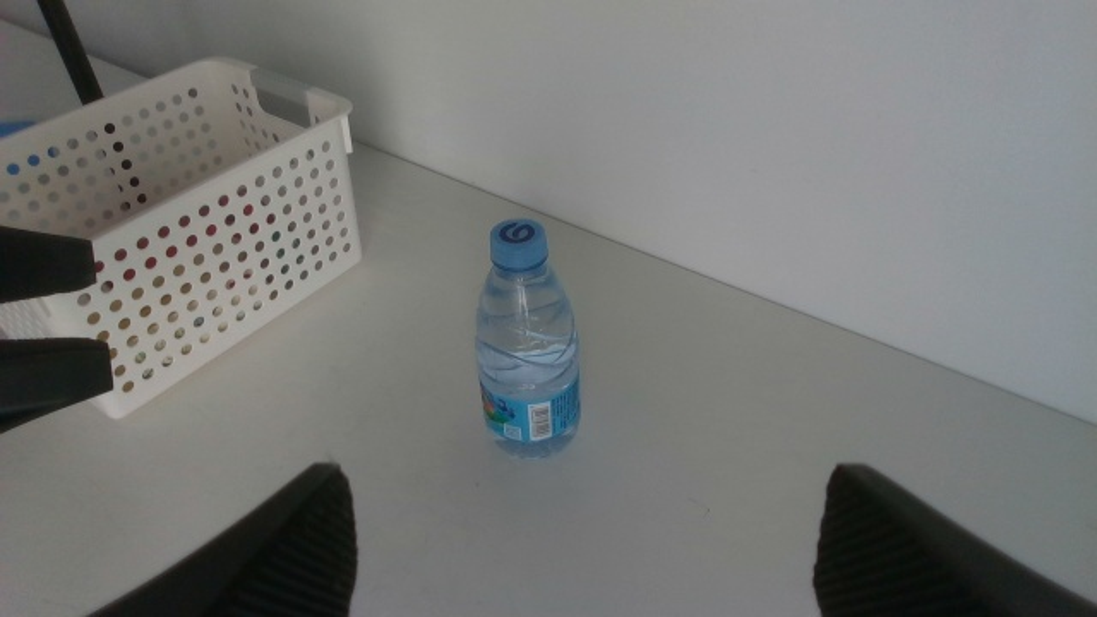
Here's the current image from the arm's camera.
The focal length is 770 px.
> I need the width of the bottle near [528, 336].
5.9 centimeters
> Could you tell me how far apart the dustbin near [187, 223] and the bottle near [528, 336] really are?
25.3 centimeters
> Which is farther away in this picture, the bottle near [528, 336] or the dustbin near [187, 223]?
The dustbin
